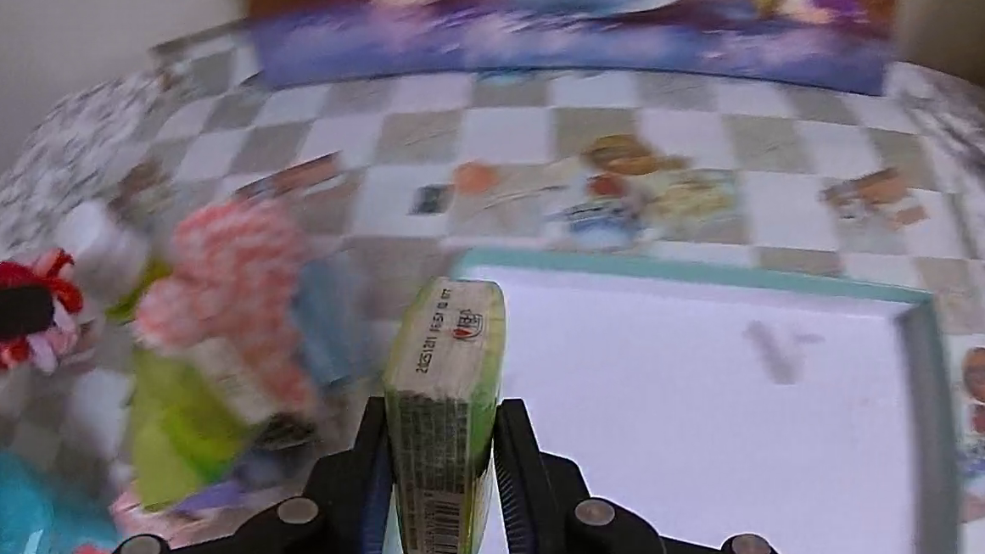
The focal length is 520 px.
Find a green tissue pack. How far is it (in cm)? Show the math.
Location: (440, 380)
Opposite edges: (387, 414), (493, 425)
Size in pixels = sqrt((493 - 387)**2 + (425 - 414)**2) = 107 px
Physical size ~ 2.0 cm
Depth = focal length * physical size / size in pixels = 520 * 2.0 / 107 = 9.7 cm
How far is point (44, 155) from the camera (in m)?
0.55
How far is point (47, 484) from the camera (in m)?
0.21
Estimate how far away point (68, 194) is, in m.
0.47
